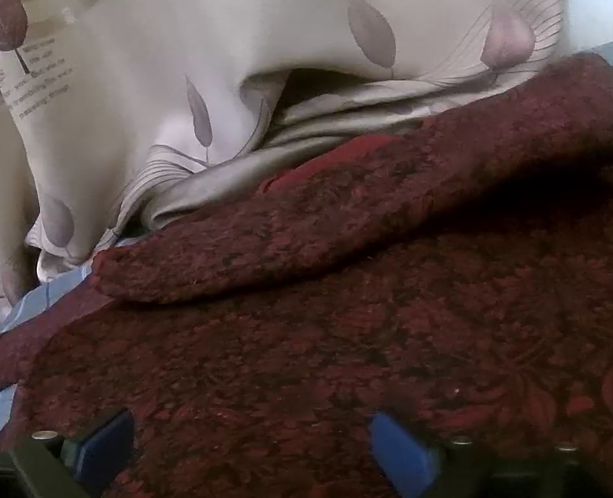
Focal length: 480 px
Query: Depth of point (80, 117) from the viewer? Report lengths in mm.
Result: about 535 mm
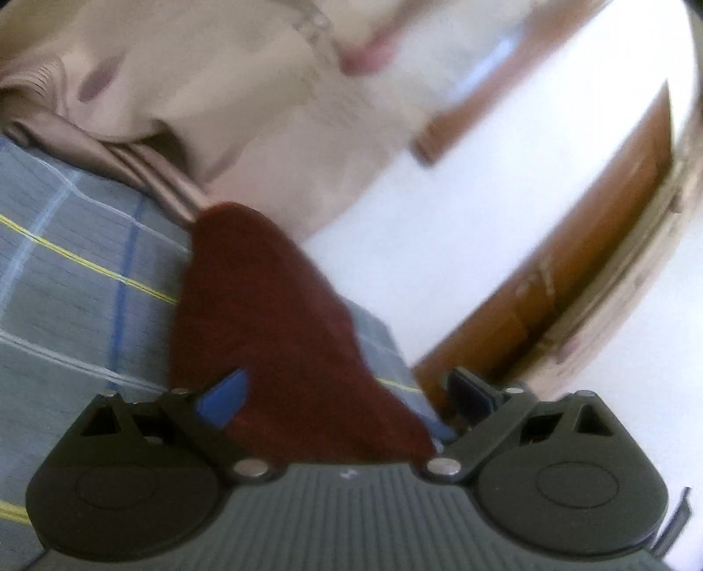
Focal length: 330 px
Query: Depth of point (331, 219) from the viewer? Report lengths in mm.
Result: about 566 mm
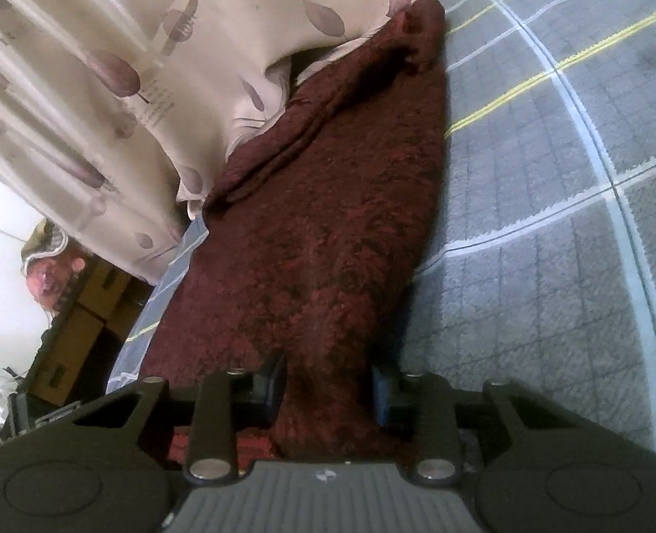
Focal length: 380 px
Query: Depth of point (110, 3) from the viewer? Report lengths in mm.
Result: about 573 mm
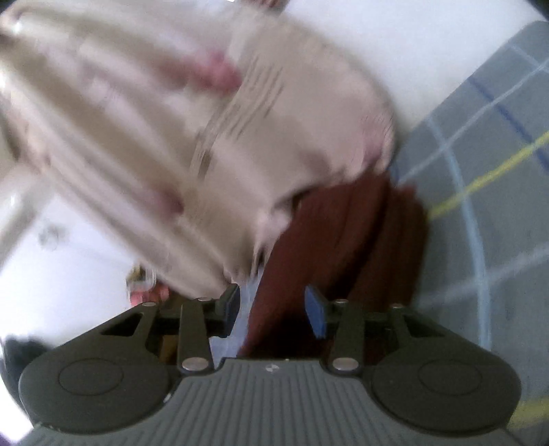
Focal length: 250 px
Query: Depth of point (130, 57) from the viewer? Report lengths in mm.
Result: about 398 mm
